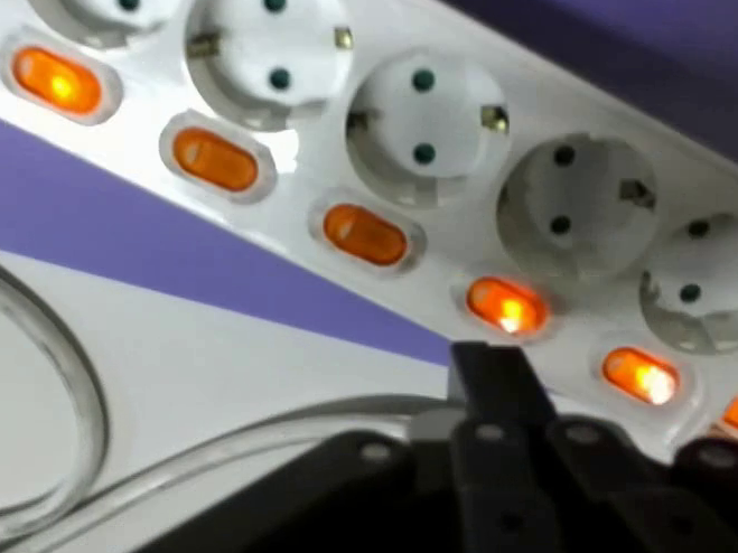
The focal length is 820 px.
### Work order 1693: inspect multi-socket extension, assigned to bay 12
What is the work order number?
1693

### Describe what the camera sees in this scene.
A white power strip with round sockets and orange switches runs diagonally across the view, and some of the switches are lit. It lies on a purple and white surface, with a pale cable curving below it. Part of a black gripper shows at the bottom.

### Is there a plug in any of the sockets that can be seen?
No, they're all empty.

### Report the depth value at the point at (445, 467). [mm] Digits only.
126

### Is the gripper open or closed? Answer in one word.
Closed

